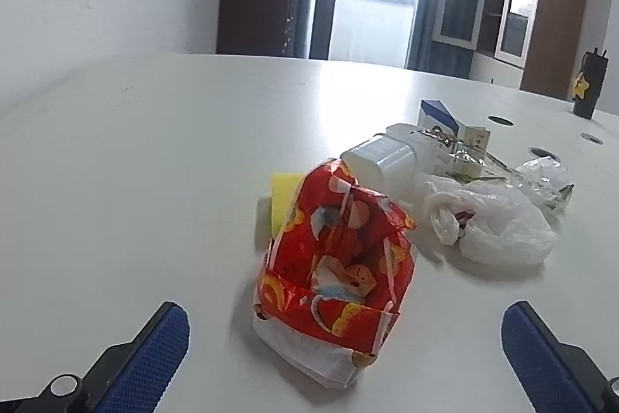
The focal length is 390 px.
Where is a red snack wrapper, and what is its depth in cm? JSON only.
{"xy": [337, 268], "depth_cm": 23.2}
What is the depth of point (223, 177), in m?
0.408
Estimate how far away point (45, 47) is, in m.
0.677
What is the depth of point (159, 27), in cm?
134.9
